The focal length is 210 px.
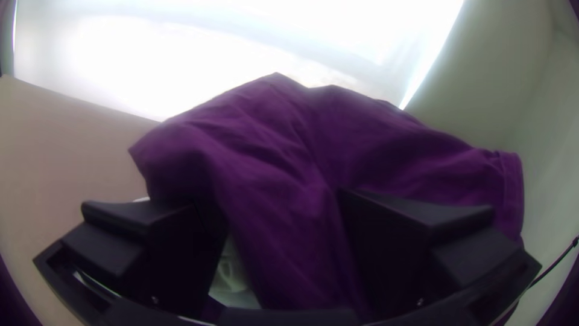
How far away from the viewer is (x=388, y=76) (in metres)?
0.522

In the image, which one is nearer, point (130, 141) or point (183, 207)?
point (183, 207)

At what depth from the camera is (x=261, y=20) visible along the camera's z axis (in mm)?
427

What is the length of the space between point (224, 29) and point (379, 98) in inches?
18.30

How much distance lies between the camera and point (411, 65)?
49.7 cm

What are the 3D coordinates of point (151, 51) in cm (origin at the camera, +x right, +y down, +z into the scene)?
(-38.4, -23.9, 44.1)

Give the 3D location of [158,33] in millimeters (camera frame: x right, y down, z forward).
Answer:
(-348, -277, 414)

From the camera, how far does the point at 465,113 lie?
0.429 meters

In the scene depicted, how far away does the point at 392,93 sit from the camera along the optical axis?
1.823 feet

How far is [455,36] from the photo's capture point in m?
0.408

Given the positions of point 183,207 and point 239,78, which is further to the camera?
point 239,78

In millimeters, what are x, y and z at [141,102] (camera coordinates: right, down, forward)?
(-356, -86, 398)

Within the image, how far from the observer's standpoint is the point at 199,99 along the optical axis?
542mm

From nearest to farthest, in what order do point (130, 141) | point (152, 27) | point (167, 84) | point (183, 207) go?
point (183, 207)
point (130, 141)
point (152, 27)
point (167, 84)

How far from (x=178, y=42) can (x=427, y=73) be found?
27.88 inches

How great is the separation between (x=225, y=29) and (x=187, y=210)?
1.584ft

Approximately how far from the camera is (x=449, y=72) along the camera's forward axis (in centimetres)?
45.6

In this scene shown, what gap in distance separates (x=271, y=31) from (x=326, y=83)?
0.197 meters

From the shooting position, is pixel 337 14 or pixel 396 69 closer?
pixel 337 14

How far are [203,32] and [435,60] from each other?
2.130 feet

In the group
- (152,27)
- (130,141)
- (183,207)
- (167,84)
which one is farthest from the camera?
(167,84)

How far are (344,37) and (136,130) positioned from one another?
0.495 meters

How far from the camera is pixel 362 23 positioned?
1.412 feet
